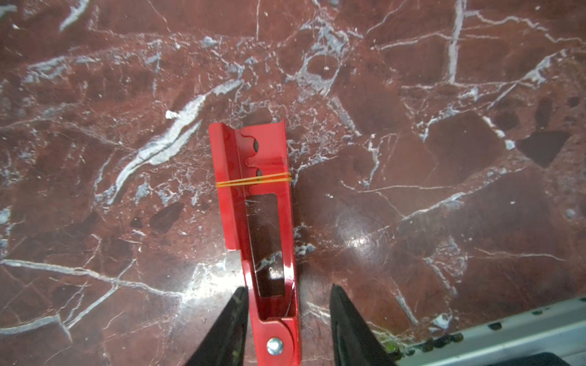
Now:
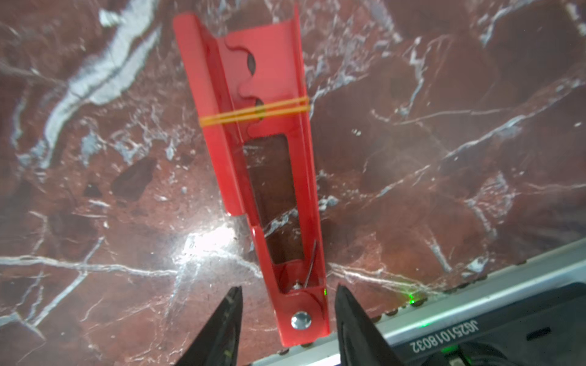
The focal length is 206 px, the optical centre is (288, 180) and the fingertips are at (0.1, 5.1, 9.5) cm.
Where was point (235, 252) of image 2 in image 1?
[231, 283]
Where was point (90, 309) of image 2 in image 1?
[112, 319]
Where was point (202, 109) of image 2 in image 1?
[218, 176]
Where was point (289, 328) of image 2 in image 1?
[265, 351]
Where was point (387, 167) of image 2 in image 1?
[354, 224]
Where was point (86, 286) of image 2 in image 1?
[114, 299]
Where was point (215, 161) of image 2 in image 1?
[222, 210]
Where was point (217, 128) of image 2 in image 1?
[226, 188]
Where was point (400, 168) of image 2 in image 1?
[365, 226]
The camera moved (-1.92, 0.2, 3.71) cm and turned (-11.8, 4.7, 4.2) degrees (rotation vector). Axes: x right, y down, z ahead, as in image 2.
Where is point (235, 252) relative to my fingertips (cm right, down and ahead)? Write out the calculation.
In image 1: (231, 283)
Lens distortion: small
With the camera's turn undone = (231, 283) rotated by (11.8, -4.7, -4.2) degrees = (223, 240)
Shift in x = 223 − 235 = -12 px
Pixels from centre = 223 − 288 = -65 px
Depth = (focal length × move right − pixels from centre × move ahead) ÷ shift = (206 × (-1.92) − (-65) × 3.71) ÷ (-12) = (-395.52 − (-241.15)) ÷ (-12) = -154.37 ÷ (-12) = 12.9 cm
Right of the camera ≈ -3.3 cm
Down from the camera ≈ 4.2 cm
From the fingertips = (right, down, depth) − fingertips = (-3.3, 4.2, 12.9) − (0.1, 5.1, 9.5) = (-3.4, -0.9, 3.4) cm
If I closed now, would that point be between the fingertips? no
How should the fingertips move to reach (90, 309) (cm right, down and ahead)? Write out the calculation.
In image 1: (112, 319)
Lens distortion: small
With the camera's turn undone = (112, 319) rotated by (11.8, -4.7, -4.2) degrees = (113, 283)
Shift in y = 283 − 309 = -26 px
Pixels from centre = 283 − 180 = 103 px
Depth = (focal length × move down − pixels from centre × move ahead) ÷ shift = (206 × 0.2 − 103 × 3.71) ÷ (-26) = (41.2 − 382.13) ÷ (-26) = -340.93 ÷ (-26) = 13.1 cm
Right of the camera ≈ -12.6 cm
Down from the camera ≈ 7.7 cm
From the fingertips = (right, down, depth) − fingertips = (-12.6, 7.7, 13.1) − (0.1, 5.1, 9.5) = (-12.7, 2.6, 3.6) cm
If I closed now, would that point be between the fingertips? no
